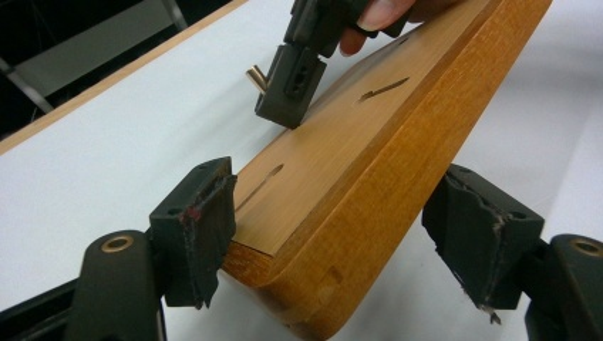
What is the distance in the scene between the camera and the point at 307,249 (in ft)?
0.216

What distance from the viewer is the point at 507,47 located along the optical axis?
9.5 centimetres

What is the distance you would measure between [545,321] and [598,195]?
118 mm

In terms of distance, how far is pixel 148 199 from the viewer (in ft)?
0.660

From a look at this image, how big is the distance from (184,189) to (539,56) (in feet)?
0.848

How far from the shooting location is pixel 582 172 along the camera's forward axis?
0.149 metres

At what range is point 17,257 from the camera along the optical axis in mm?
192

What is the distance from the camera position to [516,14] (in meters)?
0.098

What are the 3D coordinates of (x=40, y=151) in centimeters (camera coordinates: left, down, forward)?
(23.6, -1.7, 27.7)

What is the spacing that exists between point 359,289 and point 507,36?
0.090 metres

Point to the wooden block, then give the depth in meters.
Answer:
(370, 155), 0.078 meters

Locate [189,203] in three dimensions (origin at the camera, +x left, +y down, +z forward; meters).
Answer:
(0.026, 0.008, 0.072)

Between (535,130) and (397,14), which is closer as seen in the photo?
(397,14)

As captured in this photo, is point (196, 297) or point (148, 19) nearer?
point (196, 297)

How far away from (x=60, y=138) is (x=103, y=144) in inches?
2.43

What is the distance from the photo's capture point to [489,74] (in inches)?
3.58

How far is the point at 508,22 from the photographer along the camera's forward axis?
0.316ft

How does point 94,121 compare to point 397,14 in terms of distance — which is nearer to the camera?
point 397,14
